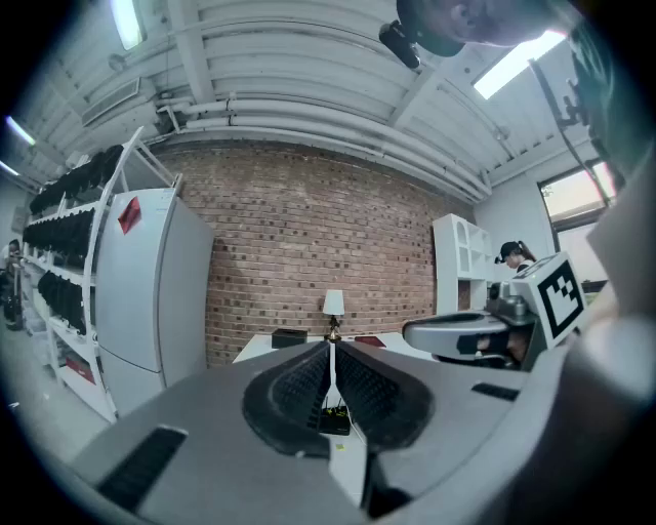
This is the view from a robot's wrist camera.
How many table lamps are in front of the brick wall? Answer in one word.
One

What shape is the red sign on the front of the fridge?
It is a diamond shape.

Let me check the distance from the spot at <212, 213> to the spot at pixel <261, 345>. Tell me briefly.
About 1.08 meters.

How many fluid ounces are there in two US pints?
There are 32 US fluid ounces in two US pints.

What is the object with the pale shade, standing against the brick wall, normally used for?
Giving light

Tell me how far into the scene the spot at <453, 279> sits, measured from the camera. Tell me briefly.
About 1.24 meters.

